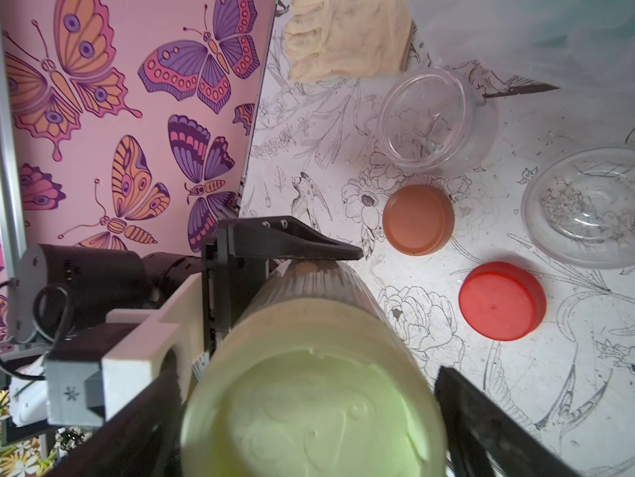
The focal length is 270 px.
the spot at pixel (x=149, y=196) vs the spot at pixel (x=499, y=154) closest: The spot at pixel (x=499, y=154).
straight-line distance the spot at pixel (x=499, y=154) to the spot at pixel (x=355, y=167): 0.18 m.
the spot at pixel (x=88, y=454) camera distance: 0.06 m.
the spot at pixel (x=355, y=167) range from camera: 0.41 m.
farther from lens, the spot at pixel (x=127, y=34) or the spot at pixel (x=451, y=433): The spot at pixel (x=127, y=34).
the spot at pixel (x=52, y=121) distance from lens: 0.42 m.
straight-line distance the spot at pixel (x=52, y=121) to the spot at pixel (x=149, y=196): 0.19 m.
